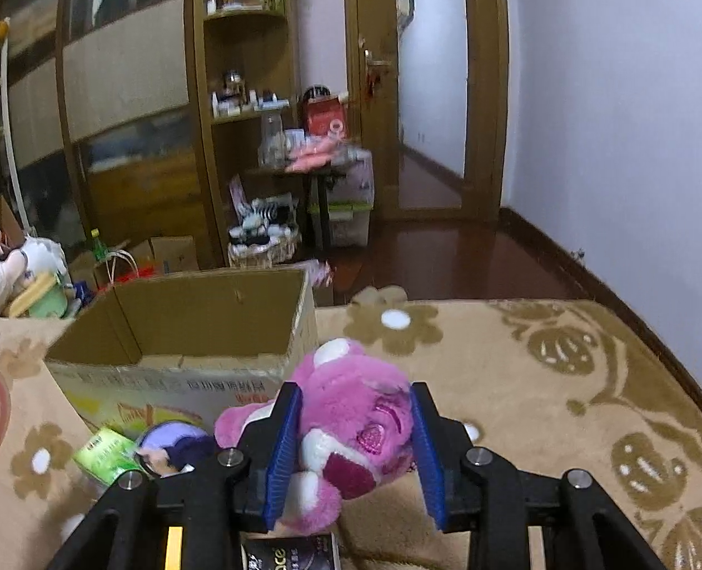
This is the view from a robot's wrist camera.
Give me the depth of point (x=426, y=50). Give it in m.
1.552
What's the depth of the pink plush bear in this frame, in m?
0.099
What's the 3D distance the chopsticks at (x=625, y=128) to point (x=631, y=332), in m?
not visible
